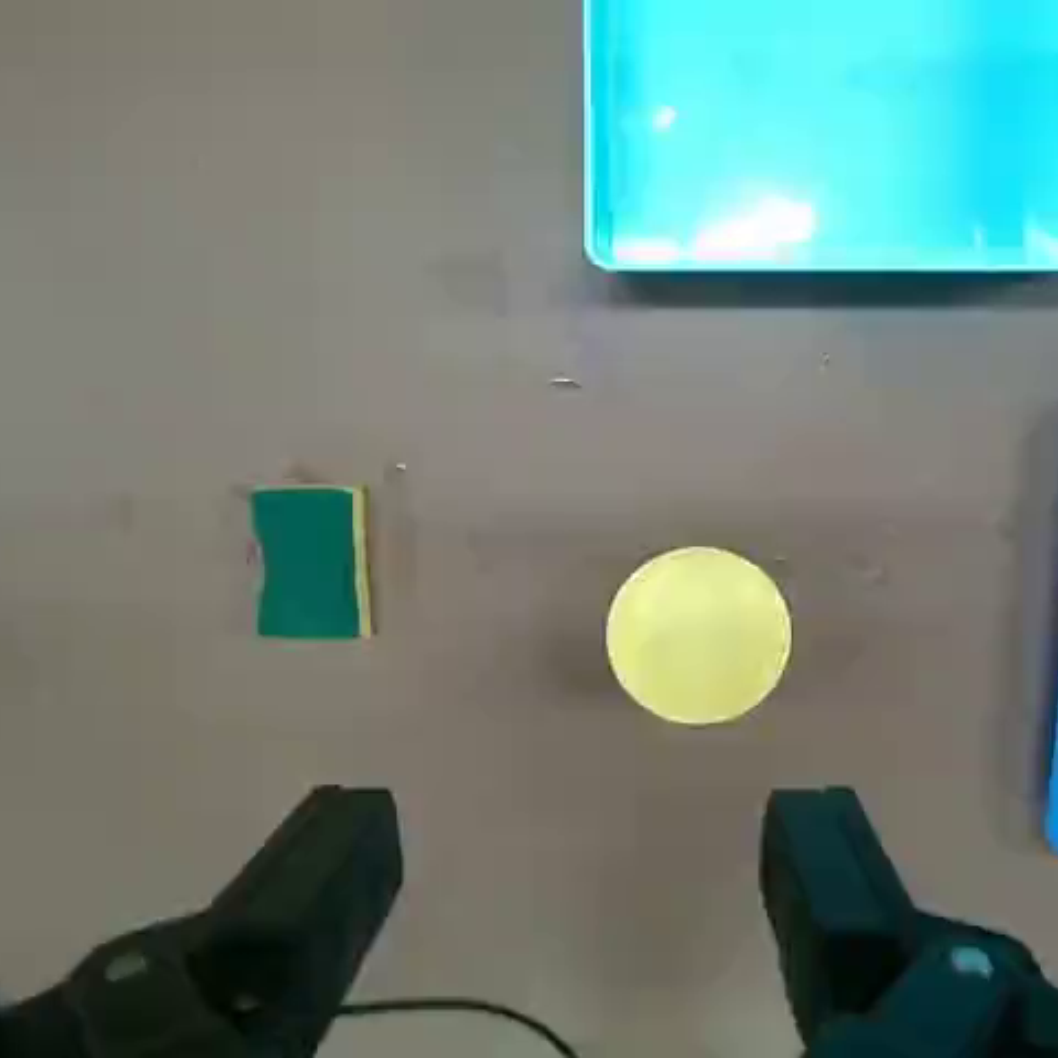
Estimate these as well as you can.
Edge to edge, the small round plain yellow bowl spans 118mm.
Edge to edge, the sponge at (x=309, y=527) spans 73mm.
Along the camera's viewing axis, the sponge at (x=309, y=527) is 580mm out.
The overall length of the sponge at (x=309, y=527) works out to 108mm.
